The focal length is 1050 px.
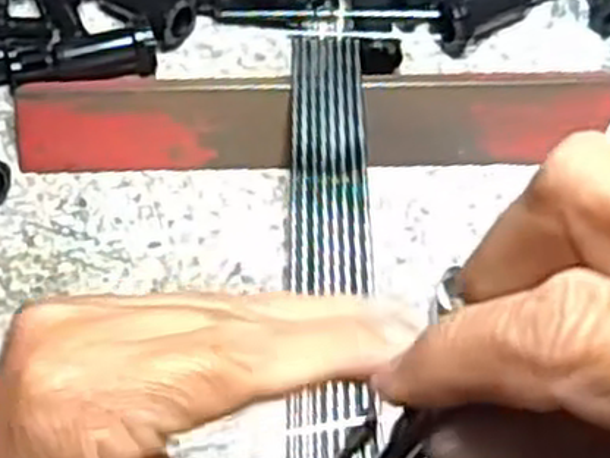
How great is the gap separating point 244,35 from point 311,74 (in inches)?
2.64

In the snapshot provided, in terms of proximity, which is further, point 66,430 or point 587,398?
point 66,430

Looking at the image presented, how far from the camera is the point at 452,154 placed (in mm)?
461

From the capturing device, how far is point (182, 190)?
1.499 feet

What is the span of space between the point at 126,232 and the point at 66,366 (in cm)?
24.2

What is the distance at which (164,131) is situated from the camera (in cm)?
45.6

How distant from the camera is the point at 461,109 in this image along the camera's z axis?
46.6cm

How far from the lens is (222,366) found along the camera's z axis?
0.21 meters

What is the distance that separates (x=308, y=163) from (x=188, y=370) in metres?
0.24

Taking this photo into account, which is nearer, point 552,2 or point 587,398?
point 587,398

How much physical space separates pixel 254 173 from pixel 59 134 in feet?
0.29

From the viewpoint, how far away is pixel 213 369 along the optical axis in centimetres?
21.2

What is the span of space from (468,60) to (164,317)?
0.996 ft

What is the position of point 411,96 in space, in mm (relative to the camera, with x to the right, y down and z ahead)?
(46, -58, 465)

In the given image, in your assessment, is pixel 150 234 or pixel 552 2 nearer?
pixel 150 234

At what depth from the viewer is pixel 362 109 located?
17.58 inches

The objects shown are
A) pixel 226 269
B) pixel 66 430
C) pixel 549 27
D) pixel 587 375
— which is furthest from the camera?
pixel 549 27

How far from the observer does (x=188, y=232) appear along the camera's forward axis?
1.467ft

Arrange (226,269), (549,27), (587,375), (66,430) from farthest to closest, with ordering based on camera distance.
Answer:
(549,27)
(226,269)
(66,430)
(587,375)

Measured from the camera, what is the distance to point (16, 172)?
0.46m

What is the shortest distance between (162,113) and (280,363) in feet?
0.85

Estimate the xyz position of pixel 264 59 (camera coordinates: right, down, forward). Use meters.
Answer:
(-0.019, -0.080, 0.498)

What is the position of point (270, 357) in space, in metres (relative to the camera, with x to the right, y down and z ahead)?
(-0.007, 0.026, 0.216)
